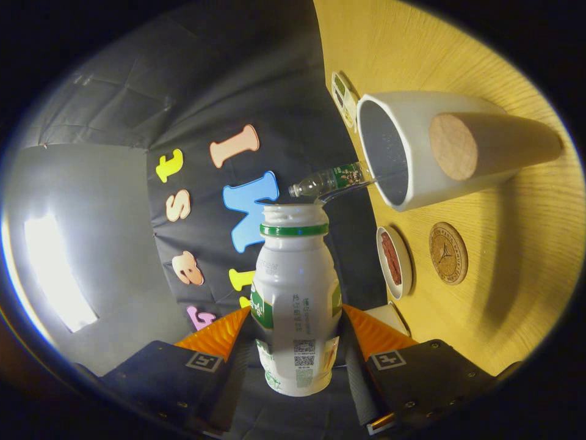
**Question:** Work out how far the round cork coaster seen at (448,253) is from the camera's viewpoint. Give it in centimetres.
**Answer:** 18.2

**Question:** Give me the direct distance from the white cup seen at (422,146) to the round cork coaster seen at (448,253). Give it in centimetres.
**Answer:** 19.3

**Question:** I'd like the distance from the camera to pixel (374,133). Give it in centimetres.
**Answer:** 11.8

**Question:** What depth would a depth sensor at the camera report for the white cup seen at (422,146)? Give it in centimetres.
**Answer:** 6.4

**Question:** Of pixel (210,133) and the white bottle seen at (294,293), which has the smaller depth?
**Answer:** white bottle seen at (294,293)

